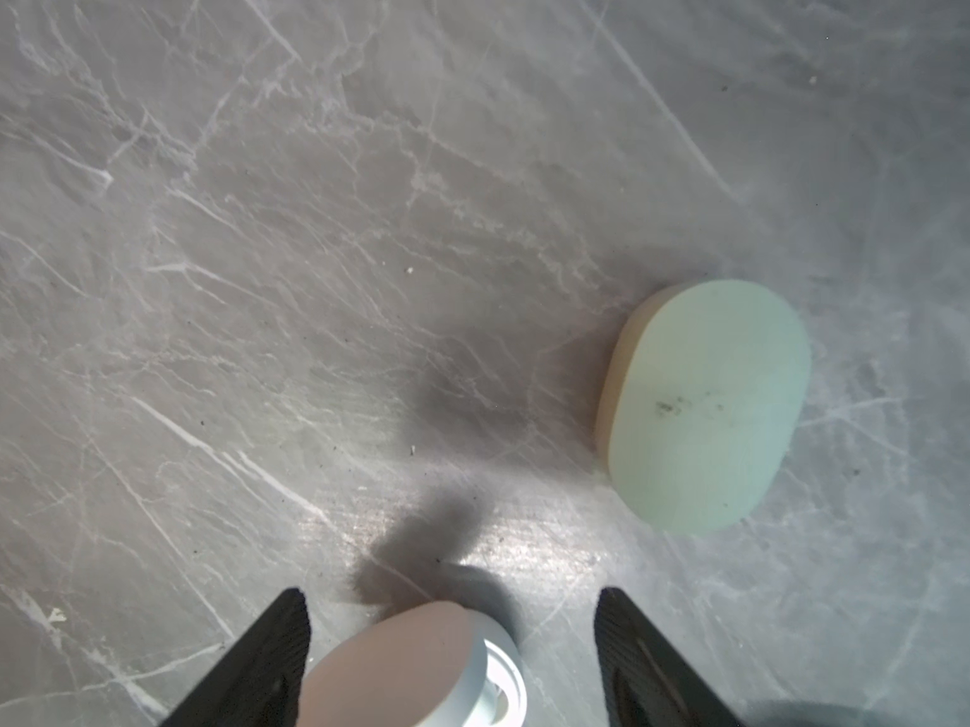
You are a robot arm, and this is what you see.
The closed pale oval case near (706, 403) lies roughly 7 cm from the fingertips.
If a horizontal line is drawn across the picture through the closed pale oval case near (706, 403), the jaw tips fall below it.
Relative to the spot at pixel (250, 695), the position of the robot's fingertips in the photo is higher.
